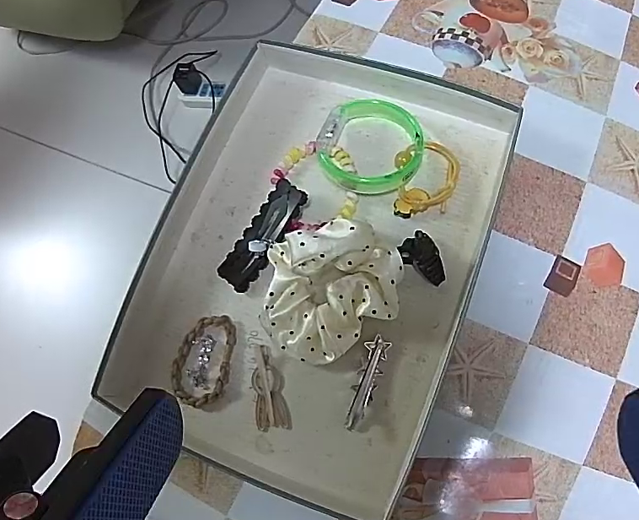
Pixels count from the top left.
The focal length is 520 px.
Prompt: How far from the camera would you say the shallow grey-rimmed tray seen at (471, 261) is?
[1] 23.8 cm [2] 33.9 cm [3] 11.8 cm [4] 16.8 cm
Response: 2

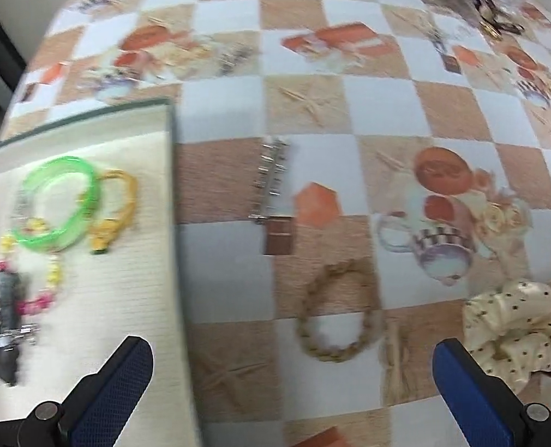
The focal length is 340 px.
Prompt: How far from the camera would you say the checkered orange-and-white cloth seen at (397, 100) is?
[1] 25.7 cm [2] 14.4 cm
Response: 1

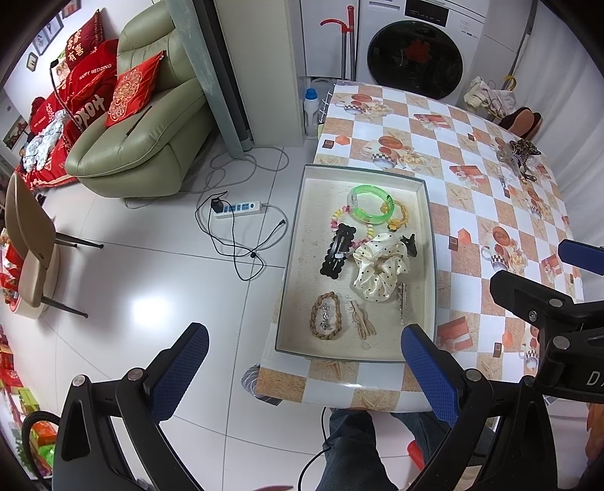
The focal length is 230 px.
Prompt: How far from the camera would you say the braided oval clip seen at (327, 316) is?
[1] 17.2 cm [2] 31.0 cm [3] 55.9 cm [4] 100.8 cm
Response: 2

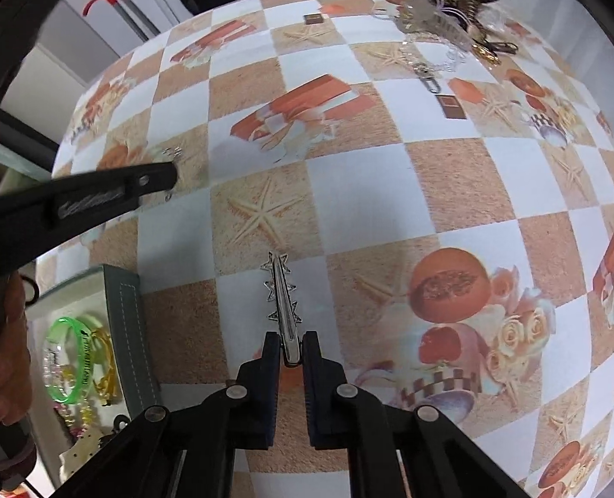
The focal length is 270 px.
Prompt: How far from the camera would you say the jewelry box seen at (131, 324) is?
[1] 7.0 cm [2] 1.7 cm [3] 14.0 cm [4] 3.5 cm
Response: 3

